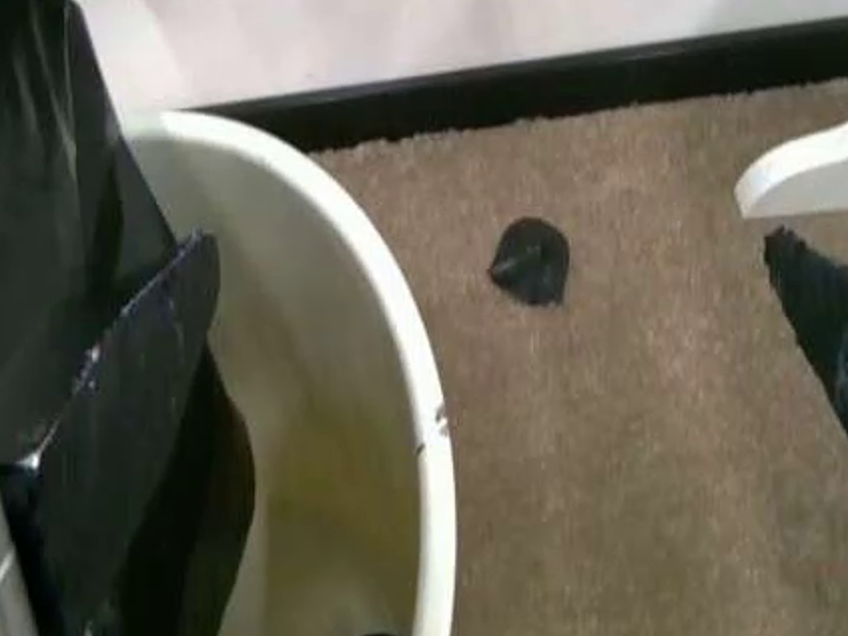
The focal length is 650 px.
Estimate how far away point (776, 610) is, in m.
0.414
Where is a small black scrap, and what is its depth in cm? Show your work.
Position in the image: (530, 267)
Opposite edges: (496, 254), (567, 268)
Size in pixels = sqrt((567 - 496)^2 + (268 - 254)^2) = 72 px
Real size ≈ 5.9 cm
Depth = focal length * real size / size in pixels = 650 * 5.9 / 72 = 53.3 cm
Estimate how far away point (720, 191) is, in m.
0.554
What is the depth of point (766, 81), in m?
0.587
